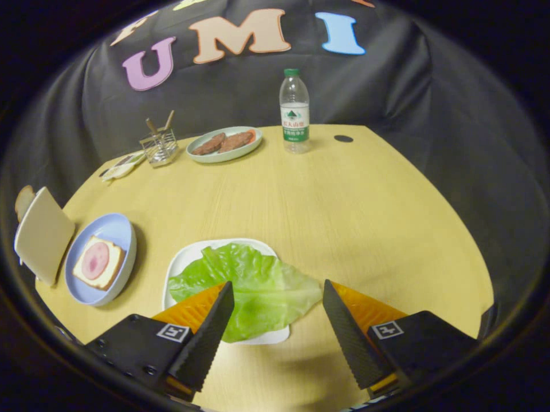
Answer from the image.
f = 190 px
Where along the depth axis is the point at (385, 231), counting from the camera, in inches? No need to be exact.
about 10 in
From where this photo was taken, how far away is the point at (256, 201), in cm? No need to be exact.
about 32 cm
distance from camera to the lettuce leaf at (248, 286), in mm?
about 182 mm
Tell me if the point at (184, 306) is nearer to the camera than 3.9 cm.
no
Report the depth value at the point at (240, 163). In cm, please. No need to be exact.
about 42 cm
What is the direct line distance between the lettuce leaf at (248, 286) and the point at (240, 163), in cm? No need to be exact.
about 32 cm
